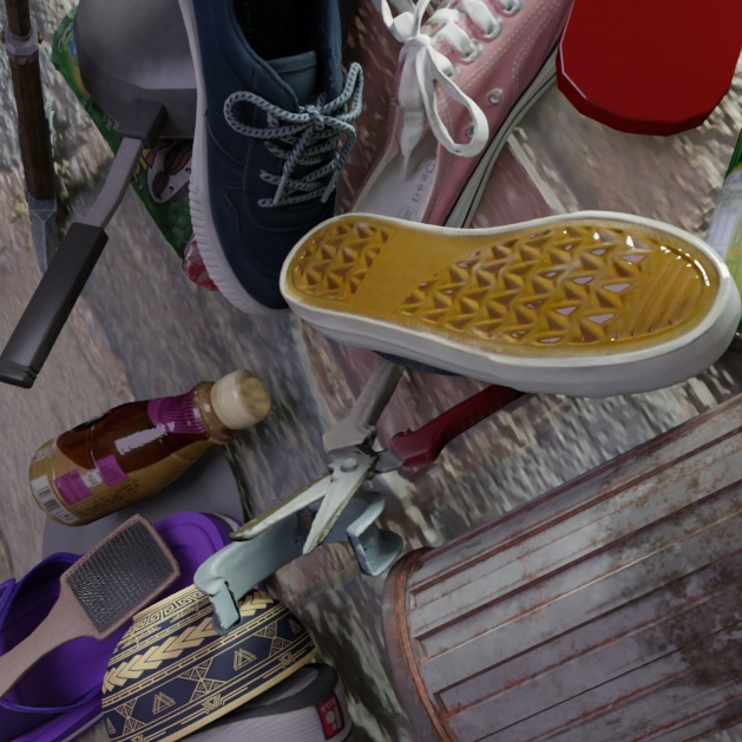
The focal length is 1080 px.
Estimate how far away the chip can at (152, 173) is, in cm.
69.8
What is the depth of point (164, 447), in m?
0.627
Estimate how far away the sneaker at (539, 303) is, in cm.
51.2
